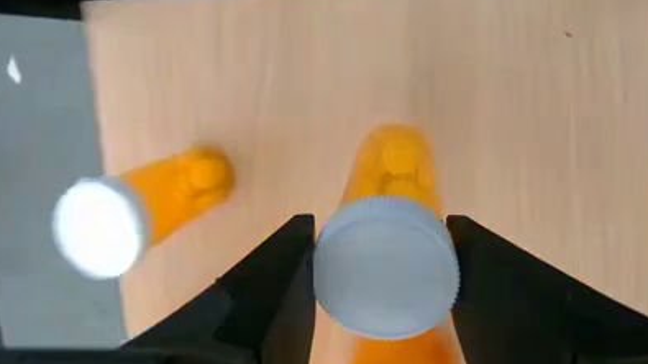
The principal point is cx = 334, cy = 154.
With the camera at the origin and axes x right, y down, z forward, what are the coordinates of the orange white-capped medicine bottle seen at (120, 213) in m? (-0.054, 0.015, 0.133)
